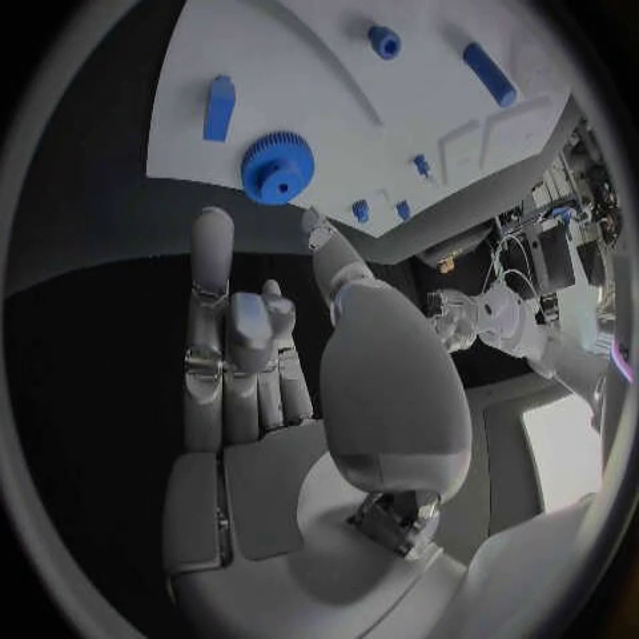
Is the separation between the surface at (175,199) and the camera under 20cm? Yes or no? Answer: Yes.
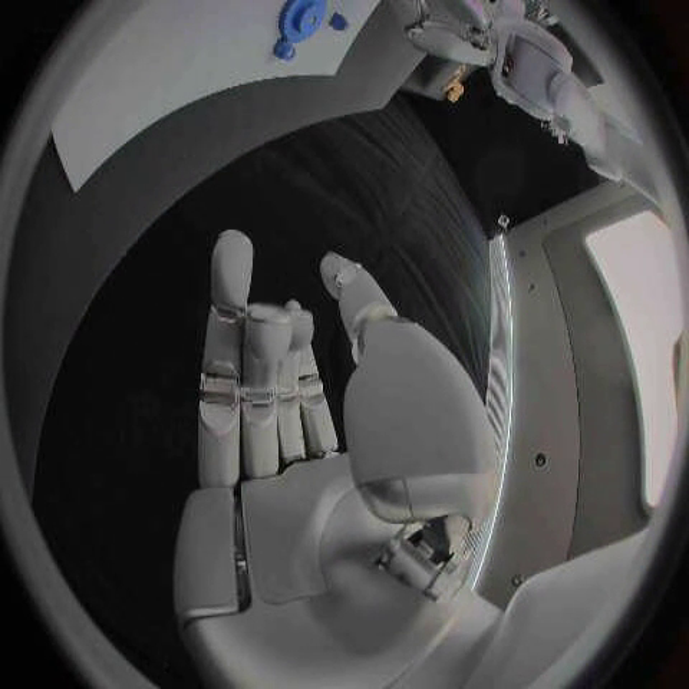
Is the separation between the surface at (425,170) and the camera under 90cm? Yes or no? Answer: No.
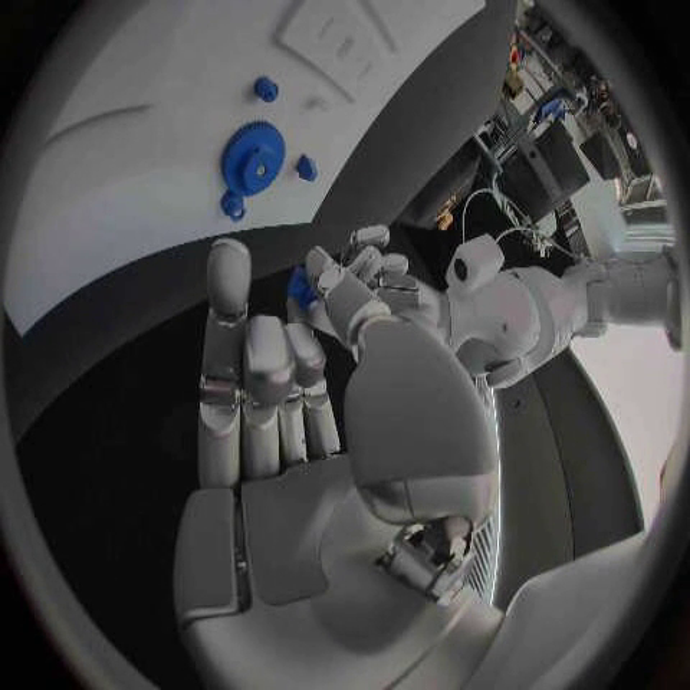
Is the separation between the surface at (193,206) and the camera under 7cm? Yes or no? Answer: No.
